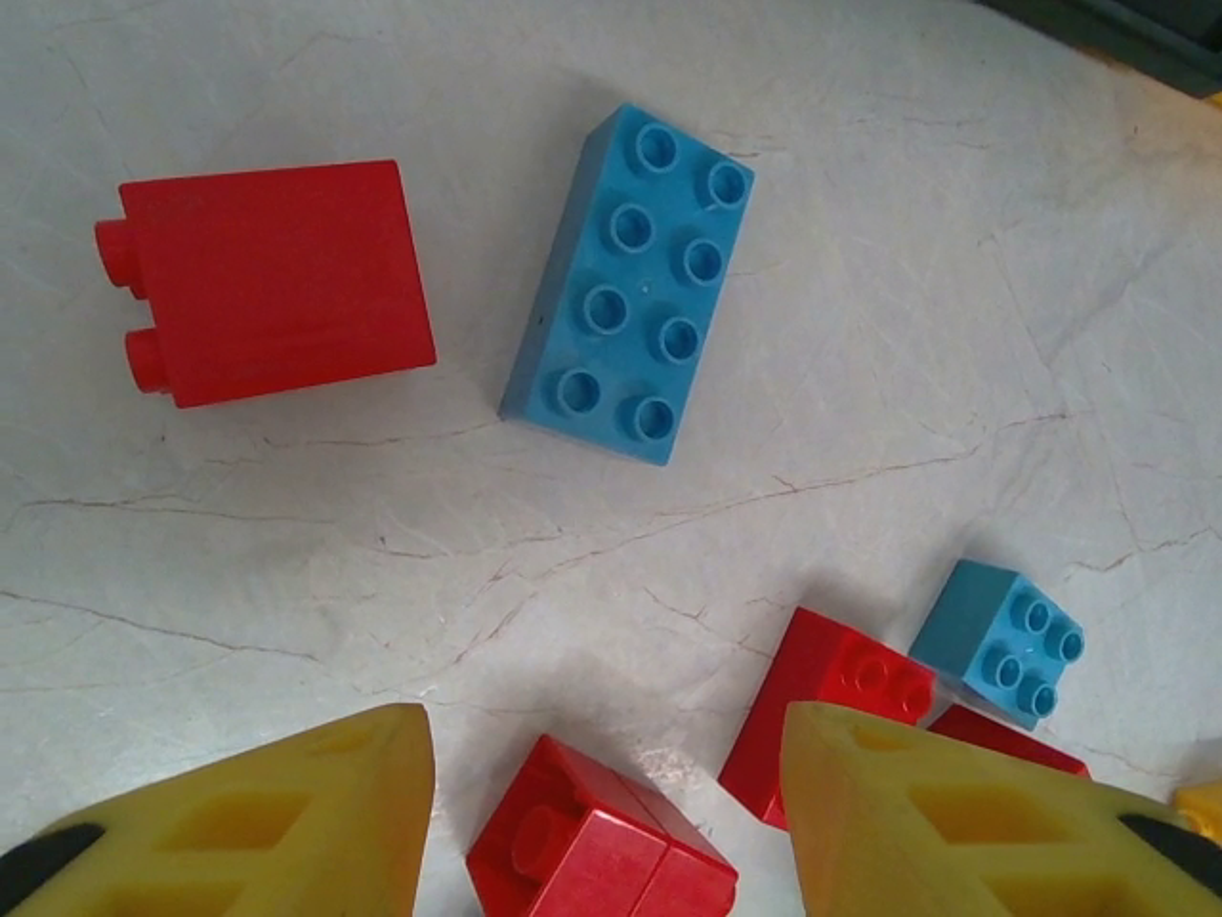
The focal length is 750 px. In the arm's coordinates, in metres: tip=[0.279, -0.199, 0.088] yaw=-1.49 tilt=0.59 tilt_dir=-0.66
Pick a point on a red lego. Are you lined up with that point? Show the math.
Red lego: at (602, 841)
Spot straight below the gripper: (467, 621)
Error right in the image ~ 0.016 m
Error up in the image ~ -0.035 m
Image right, in the arm's axes = (cos(yaw), sin(yaw)) = (cos(-1.49), sin(-1.49)) = (0.081, -0.997)
Image up, in the arm's axes = (-sin(yaw), cos(yaw)) = (0.997, 0.081)
Move = error right * image right + error up * image up = 0.016 * (0.081, -0.997) + (-0.035) * (0.997, 0.081) = (-0.034, -0.019) m
Goal = tip + move = (0.279, -0.199) + (-0.034, -0.019) = (0.245, -0.218) m
Length of the move = sqrt((-0.034)**2 + (-0.019)**2) = 0.039 m
Lined up (within 0.02 m)? 0.039 >= 0.02, so no
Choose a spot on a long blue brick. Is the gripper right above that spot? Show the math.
Long blue brick: at (631, 287)
Spot straight below the gripper: (467, 621)
Error right in the image ~ 0.027 m
Error up in the image ~ 0.067 m
Image right, in the arm's axes = (cos(yaw), sin(yaw)) = (cos(-1.49), sin(-1.49)) = (0.081, -0.997)
Image up, in the arm's axes = (-sin(yaw), cos(yaw)) = (0.997, 0.081)
Move = error right * image right + error up * image up = 0.027 * (0.081, -0.997) + 0.067 * (0.997, 0.081) = (0.069, -0.021) m
Goal = tip + move = (0.279, -0.199) + (0.069, -0.021) = (0.348, -0.220) m
Length of the move = sqrt(0.069**2 + (-0.021)**2) = 0.072 m
Lined up (within 0.02 m)? 0.072 >= 0.02, so no
